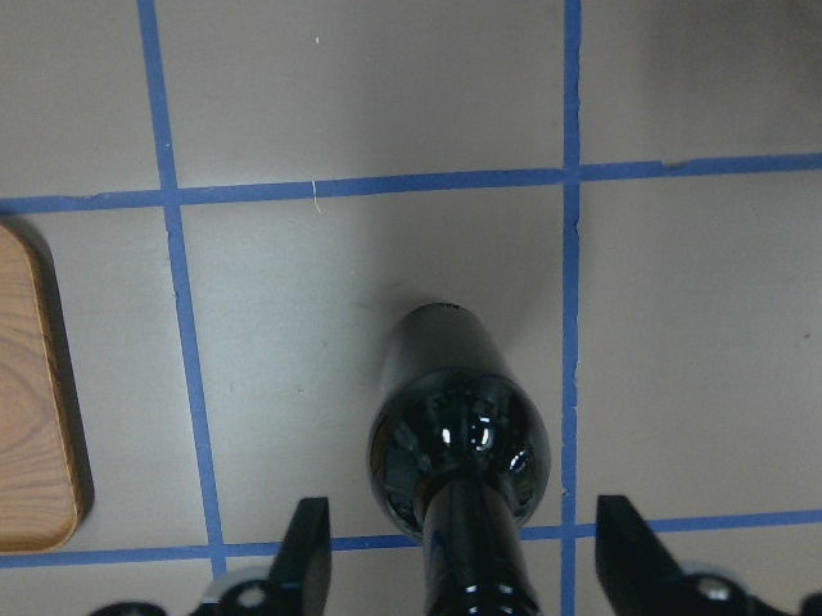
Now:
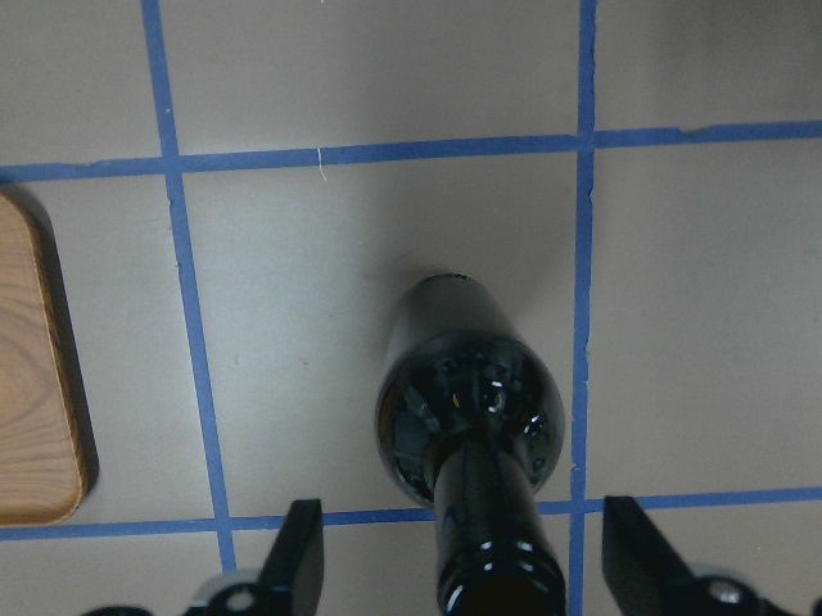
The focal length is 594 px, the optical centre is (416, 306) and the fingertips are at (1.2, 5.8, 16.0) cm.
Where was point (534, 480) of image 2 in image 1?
[522, 513]
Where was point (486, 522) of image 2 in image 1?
[471, 565]
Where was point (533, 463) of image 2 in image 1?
[520, 497]
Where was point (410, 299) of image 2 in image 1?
[403, 329]
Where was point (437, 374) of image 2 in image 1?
[427, 410]
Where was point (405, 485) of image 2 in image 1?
[395, 518]
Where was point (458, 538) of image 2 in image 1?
[445, 579]
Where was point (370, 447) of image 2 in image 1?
[362, 475]
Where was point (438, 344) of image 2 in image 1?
[428, 381]
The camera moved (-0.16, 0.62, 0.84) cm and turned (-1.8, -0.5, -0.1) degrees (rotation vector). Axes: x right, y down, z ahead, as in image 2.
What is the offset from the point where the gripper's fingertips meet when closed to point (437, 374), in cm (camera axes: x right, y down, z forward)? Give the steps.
Same point in image 1: (427, 410)
Lens distortion: small, but the parallax is too slight for a reliable depth
Estimated depth ≈ 21.3 cm
Right of the camera = (x - centre x) × depth / focal length = (437 - 416) × 21.3 / 594 = 0.8 cm
Down from the camera = (y - centre y) × depth / focal length = (374 - 306) × 21.3 / 594 = 2.4 cm
Offset = (right, down, depth) - fingertips = (0.8, 2.4, 21.3) - (1.2, 5.8, 16.0) = (-0.4, -3.4, 5.3) cm
If I closed now, would that point be between the fingertips? no
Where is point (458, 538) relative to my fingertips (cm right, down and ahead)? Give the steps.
Same point in image 1: (445, 579)
Lens distortion: small, but the parallax is too slight for a reliable depth
Estimated depth ≈ 14.4 cm
Right of the camera = (x - centre x) × depth / focal length = (458 - 416) × 14.4 / 594 = 1.0 cm
Down from the camera = (y - centre y) × depth / focal length = (538 - 306) × 14.4 / 594 = 5.6 cm
Offset = (right, down, depth) - fingertips = (1.0, 5.6, 14.4) - (1.2, 5.8, 16.0) = (-0.2, -0.2, -1.6) cm
If I closed now, would that point be between the fingertips? yes
